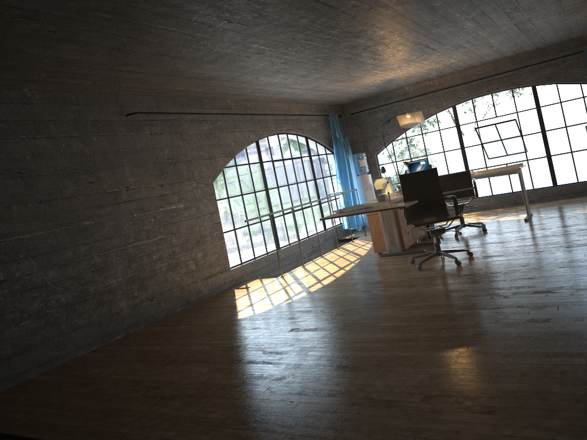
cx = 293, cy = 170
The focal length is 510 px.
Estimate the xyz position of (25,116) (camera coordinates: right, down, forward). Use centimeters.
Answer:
(-246, -50, 465)

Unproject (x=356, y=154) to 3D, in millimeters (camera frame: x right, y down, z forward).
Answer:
(1232, -324, 9935)

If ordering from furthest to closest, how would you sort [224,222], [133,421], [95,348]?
[224,222]
[95,348]
[133,421]

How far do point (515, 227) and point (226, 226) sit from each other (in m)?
31.5

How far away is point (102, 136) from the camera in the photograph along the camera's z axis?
532cm

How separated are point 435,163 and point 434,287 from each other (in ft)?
67.0

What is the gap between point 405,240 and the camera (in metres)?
6.47

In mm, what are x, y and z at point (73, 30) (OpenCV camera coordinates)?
(-1534, -976, 3521)

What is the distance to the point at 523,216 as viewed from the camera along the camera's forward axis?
24.5ft

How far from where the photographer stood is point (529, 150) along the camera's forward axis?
19.7 m

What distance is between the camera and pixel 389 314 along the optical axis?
3.98 meters

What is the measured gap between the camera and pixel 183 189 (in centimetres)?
617

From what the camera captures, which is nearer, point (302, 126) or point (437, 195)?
point (437, 195)

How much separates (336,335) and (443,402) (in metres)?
1.39

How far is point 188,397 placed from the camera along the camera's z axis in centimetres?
312

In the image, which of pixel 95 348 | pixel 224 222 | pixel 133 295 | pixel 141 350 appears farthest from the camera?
pixel 224 222

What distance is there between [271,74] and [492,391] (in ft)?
14.9

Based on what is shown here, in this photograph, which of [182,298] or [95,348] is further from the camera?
[182,298]

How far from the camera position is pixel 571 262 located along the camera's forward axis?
4.41 metres

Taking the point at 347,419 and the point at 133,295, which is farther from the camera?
the point at 133,295

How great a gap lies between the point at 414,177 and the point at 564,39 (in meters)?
4.27

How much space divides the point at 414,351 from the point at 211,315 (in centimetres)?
265

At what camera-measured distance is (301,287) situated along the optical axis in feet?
18.5
